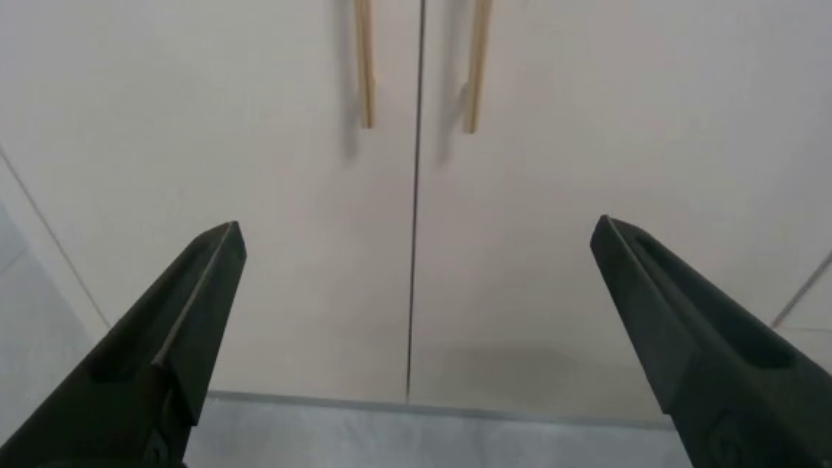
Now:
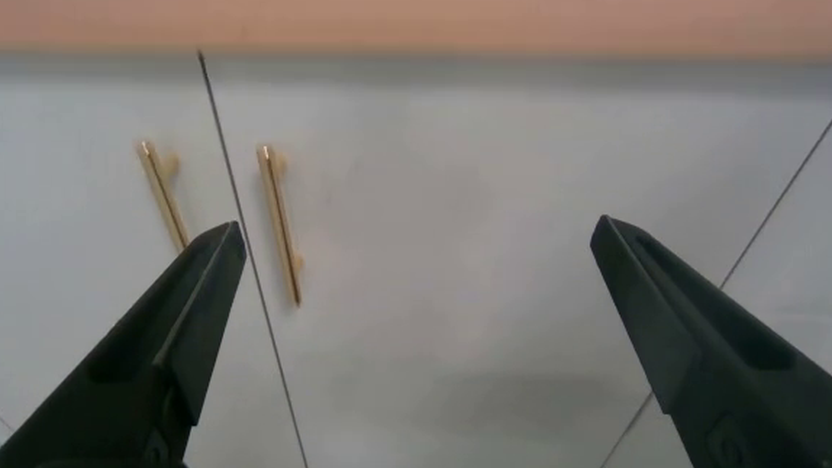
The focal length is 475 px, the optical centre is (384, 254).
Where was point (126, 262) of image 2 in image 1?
[302, 99]
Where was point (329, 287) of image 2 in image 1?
[510, 130]
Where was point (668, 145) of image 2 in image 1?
out of view
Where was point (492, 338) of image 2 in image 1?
[660, 201]
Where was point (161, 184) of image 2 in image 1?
out of view
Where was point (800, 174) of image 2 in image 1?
out of view
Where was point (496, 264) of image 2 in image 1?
[696, 96]
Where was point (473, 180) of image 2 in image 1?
out of view
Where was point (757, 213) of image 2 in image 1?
out of view
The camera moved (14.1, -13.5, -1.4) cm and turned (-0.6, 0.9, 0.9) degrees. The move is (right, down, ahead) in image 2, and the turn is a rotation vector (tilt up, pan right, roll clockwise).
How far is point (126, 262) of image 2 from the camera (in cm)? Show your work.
In image 1: (302, 99)
Lens distortion: small
With the camera's turn undone = (302, 99) rotated by (0.6, -0.9, -0.9) degrees = (292, 94)
Parallax in y = 94 - 262 = -168 px
Pixels from centre = 94 - 254 = -160 px
Depth = (focal length × move down - pixels from centre × move ahead) / parallax = (475 × (-13.5) - (-160) × (-1.4)) / (-168) = (-6412.5 - 224) / (-168) = -6636.5 / (-168) = 39.5 cm
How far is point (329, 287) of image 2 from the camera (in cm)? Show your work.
In image 1: (510, 130)
Lens distortion: small
With the camera's turn undone = (510, 130) rotated by (0.6, -0.9, -0.9) degrees = (500, 123)
Parallax in x = 500 - 329 = 171 px
Pixels from centre = 500 - 384 = 116 px
Depth = (focal length × move right - pixels from centre × move ahead) / parallax = (475 × 14.1 - 116 × (-1.4)) / 171 = (6697.5 - (-162.4)) / 171 = 6859.9 / 171 = 40.1 cm
